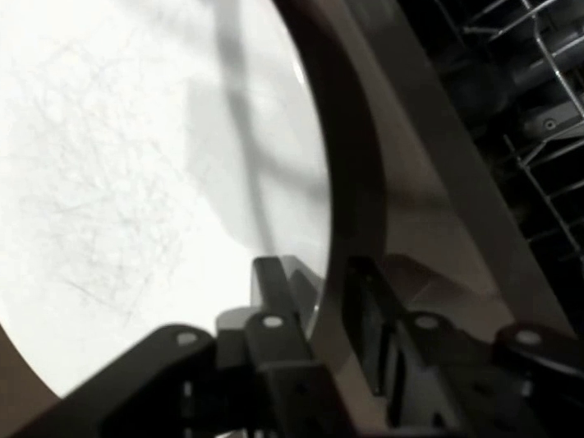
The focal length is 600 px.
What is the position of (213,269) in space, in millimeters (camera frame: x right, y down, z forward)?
(-28, 18, 211)

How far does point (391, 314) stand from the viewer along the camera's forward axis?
13.8cm

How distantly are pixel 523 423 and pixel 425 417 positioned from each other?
0.065 ft

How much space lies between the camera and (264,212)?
0.628 ft

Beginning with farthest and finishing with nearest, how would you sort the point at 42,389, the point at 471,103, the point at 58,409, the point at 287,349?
the point at 471,103 > the point at 42,389 > the point at 287,349 > the point at 58,409

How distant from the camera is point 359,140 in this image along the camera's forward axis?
0.187 m

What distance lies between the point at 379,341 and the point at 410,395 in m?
0.019

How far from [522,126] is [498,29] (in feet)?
0.239

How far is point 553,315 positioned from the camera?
7.79 inches

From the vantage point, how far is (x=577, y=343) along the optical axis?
127mm

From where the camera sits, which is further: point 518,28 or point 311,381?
point 518,28

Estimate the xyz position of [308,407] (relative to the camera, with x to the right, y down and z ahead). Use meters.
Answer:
(0.002, 0.029, 0.093)

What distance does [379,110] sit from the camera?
0.181 metres

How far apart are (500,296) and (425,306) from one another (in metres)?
0.022

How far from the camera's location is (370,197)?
189 millimetres

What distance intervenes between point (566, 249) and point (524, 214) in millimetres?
39

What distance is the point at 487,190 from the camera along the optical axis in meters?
0.200

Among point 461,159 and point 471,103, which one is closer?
point 461,159

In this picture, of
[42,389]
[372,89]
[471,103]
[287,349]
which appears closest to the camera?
[287,349]

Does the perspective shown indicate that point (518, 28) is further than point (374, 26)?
Yes

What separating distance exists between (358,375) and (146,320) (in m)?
0.085

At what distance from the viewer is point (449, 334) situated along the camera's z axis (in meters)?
0.129

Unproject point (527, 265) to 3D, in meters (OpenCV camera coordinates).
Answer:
(0.073, 0.015, 0.201)
